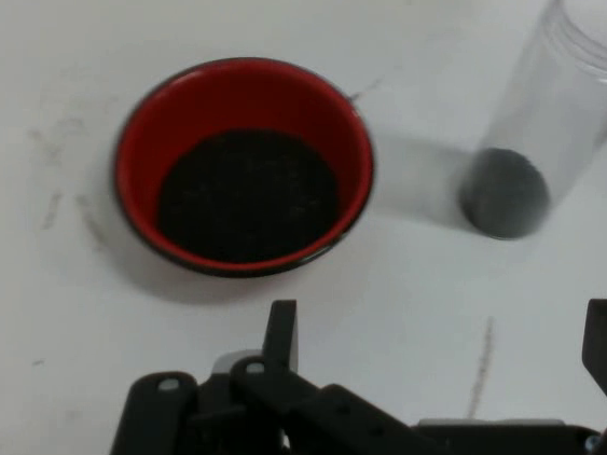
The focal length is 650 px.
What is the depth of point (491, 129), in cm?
38.9
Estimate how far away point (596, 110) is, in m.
0.32
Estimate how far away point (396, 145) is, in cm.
47.6
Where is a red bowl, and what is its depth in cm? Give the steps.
Location: (243, 167)
Opposite edges: (115, 167), (373, 167)
Apparent size = 373 - 115 = 258 px
True size: about 15.0 cm
Depth = focal length * true size / apparent size = 650 * 15.0 / 258 = 37.8 cm
